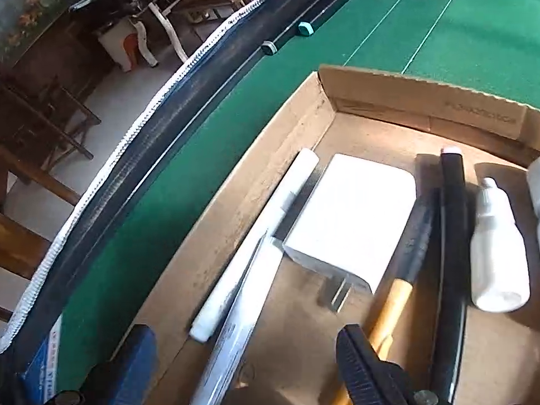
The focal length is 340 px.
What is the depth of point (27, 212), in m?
2.077
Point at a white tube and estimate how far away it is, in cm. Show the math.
Pixel: (305, 161)
Opposite edges: (195, 339), (311, 150)
Size in the image = √((311 - 195)² + (339 - 150)²) = 222 px
True size ≈ 12.4 cm
Distance = focal length × true size / size in the image = 340 × 12.4 / 222 = 19.0 cm
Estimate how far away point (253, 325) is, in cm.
16.8
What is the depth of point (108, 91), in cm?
224.6
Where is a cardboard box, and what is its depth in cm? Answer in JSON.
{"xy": [376, 116], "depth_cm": 18.7}
